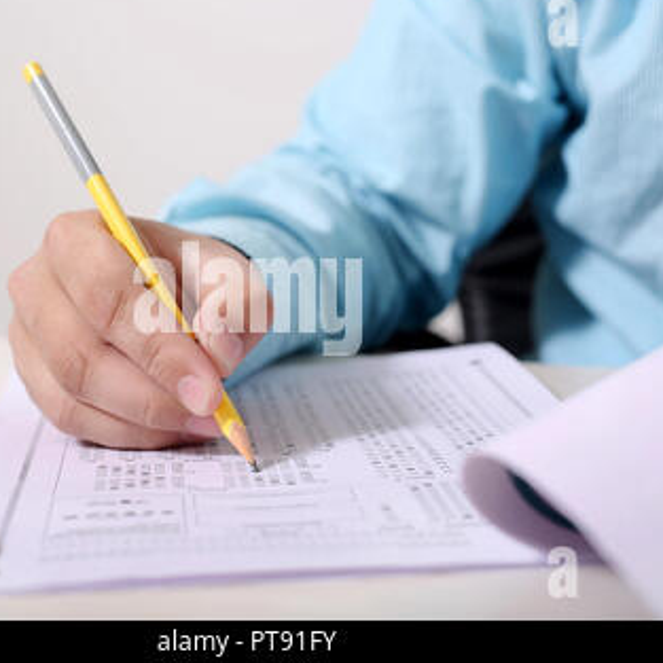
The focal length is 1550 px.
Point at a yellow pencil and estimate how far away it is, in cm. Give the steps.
Position in the image: (126, 238)
Edge pixels: (28, 64), (257, 467)
Span in the image = √((257 - 28)² + (467 - 64)²) = 464 px
Real span ≈ 18.9 cm
Depth = focal length × real span / span in the image = 1550 × 18.9 / 464 = 63.1 cm
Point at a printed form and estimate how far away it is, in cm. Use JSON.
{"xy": [276, 515], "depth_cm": 54.7}
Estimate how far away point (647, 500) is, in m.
0.484
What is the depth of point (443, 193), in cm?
85.7
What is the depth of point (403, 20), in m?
0.850
